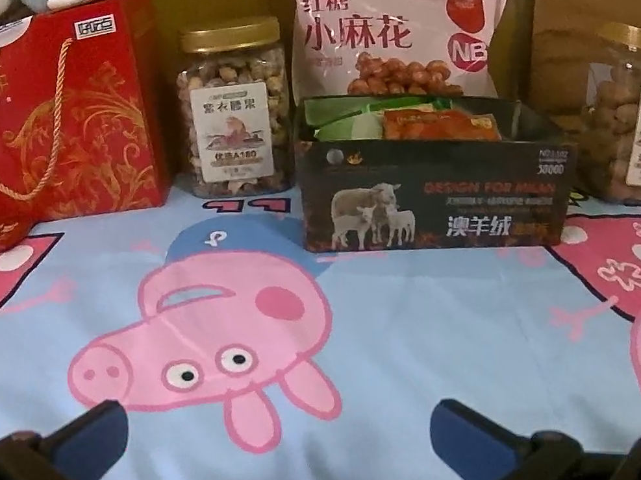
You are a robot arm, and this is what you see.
Does a 4.1 centimeters opening suffice to grasp the nut jar across its width? Return a boolean.
=> False
How far back from the lens is the nut jar? No need to be exact.
=> 37 centimeters.
Which of the black box or the pink bag is the shorter distance from the camera?
=> The black box.
